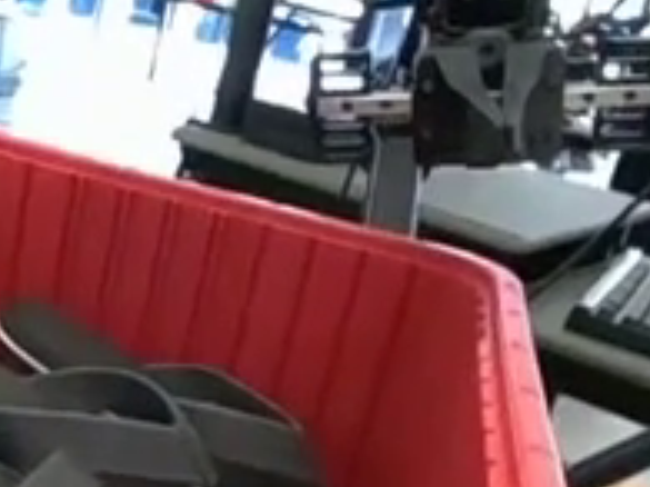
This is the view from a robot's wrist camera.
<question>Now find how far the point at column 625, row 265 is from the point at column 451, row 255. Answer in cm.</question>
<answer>79.9 centimeters or so.</answer>
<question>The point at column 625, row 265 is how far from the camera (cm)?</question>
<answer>That's 140.6 centimeters.</answer>
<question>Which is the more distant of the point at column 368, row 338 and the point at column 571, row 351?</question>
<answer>Looks like the point at column 571, row 351.</answer>
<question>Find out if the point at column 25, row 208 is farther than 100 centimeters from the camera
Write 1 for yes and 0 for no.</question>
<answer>0</answer>
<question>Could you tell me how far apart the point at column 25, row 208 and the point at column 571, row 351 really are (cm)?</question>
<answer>Around 60.6 centimeters, point to point.</answer>
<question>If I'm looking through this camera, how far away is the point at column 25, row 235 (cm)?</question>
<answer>69.3 centimeters or so.</answer>
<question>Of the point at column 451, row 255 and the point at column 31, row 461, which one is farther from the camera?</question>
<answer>The point at column 451, row 255 is the more distant one.</answer>
